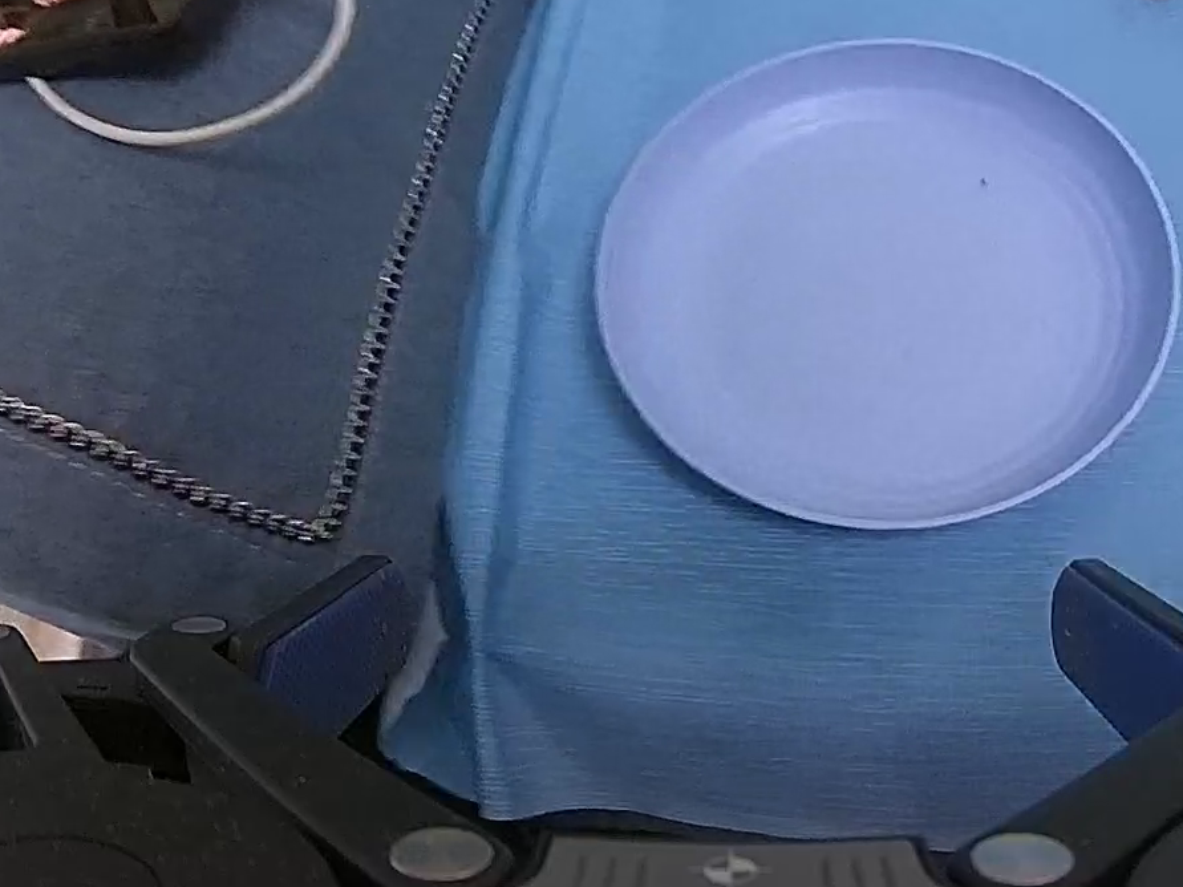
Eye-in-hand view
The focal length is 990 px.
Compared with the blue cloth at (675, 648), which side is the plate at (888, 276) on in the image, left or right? right
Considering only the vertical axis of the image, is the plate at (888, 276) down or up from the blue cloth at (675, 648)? up
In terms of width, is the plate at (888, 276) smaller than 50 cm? yes
